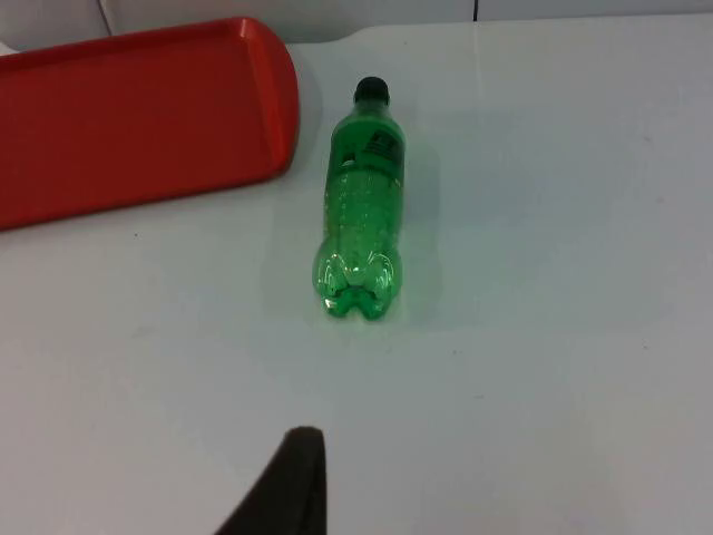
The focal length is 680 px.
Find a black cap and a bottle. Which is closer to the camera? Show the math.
Black cap: pixel (372, 88), depth ≈ 59.4 cm
Bottle: pixel (358, 262), depth ≈ 45.4 cm
Depths: 45.4 < 59.4
Closer: bottle
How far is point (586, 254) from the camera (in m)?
0.513
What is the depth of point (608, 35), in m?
0.699
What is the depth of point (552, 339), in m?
0.466
